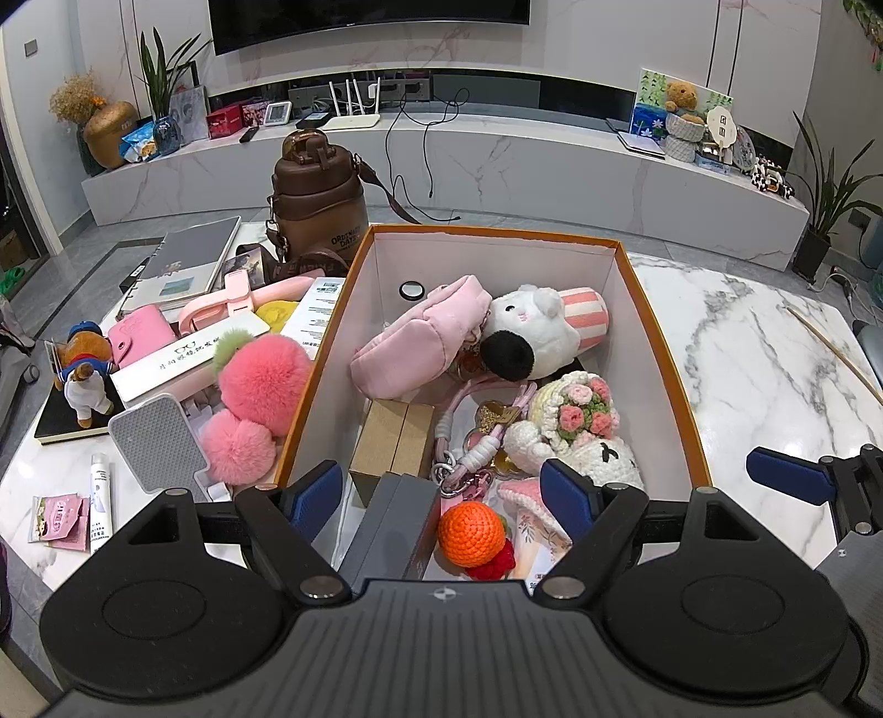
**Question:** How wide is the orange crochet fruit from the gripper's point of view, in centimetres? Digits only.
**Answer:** 3.0

